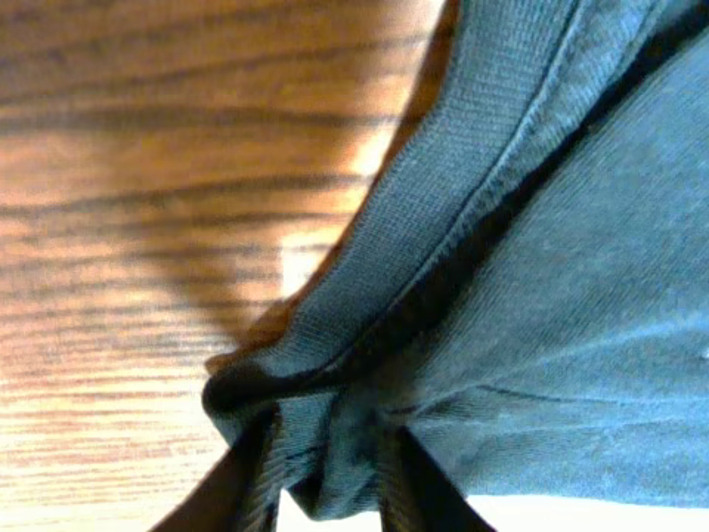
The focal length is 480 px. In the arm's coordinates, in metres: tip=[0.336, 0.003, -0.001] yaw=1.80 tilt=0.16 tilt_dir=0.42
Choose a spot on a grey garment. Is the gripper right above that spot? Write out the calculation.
Grey garment: pixel (578, 352)
Going straight down, the gripper lands at: (328, 433)
Error right in the picture: about 0.045 m
Error up in the picture: about 0.020 m
Picture right, in the arm's axes = (cos(yaw), sin(yaw)) = (cos(1.80), sin(1.80)) = (-0.227, 0.974)
Picture up, in the arm's axes = (-sin(yaw), cos(yaw)) = (-0.974, -0.227)
Move = error right * picture right + error up * picture up = 0.045 * (-0.227, 0.974) + 0.020 * (-0.974, -0.227) = (-0.030, 0.039) m
Target = tip + move = (0.336, 0.003) + (-0.030, 0.039) = (0.306, 0.042) m
Distance to move = sqrt((-0.030)^2 + 0.039^2) = 0.049 m
Lined up (within 0.02 m)? 0.049 >= 0.02, so no
